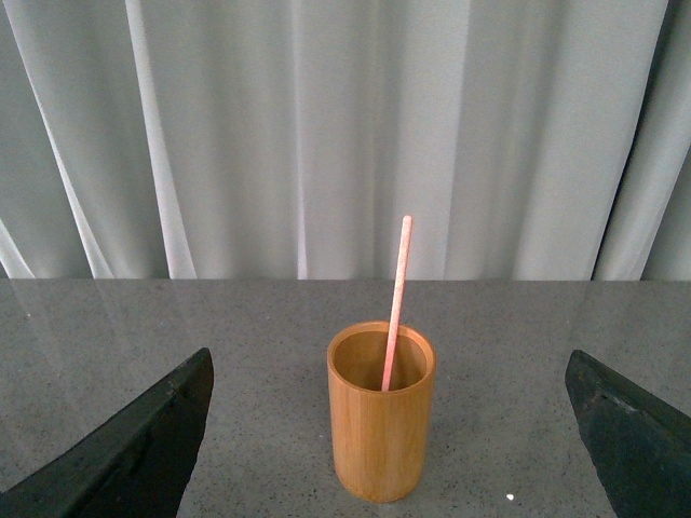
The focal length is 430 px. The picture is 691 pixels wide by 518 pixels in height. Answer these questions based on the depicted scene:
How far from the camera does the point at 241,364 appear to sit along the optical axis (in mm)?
509

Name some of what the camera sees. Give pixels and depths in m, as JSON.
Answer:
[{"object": "bamboo holder", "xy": [380, 433], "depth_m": 0.314}, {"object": "pink chopstick", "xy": [398, 292], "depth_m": 0.350}]

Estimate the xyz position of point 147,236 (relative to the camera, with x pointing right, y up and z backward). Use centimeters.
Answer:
(-30.8, 4.3, -66.3)

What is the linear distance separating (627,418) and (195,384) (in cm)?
8.4

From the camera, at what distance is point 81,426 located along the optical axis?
432mm

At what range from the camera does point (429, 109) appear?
1.753ft

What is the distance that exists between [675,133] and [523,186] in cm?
19.2

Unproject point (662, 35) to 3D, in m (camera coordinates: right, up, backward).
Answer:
(0.388, 0.282, -0.523)

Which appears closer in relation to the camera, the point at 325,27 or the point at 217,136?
the point at 325,27

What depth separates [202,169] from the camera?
58.1cm

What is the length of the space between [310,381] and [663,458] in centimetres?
43.4

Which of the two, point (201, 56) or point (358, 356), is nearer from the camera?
point (358, 356)

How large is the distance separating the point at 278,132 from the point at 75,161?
270 mm

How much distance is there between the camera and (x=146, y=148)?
60.0cm

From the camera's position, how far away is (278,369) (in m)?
0.501

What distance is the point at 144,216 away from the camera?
647mm

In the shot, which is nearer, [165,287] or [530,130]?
[530,130]

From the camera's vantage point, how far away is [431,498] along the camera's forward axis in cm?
36.3
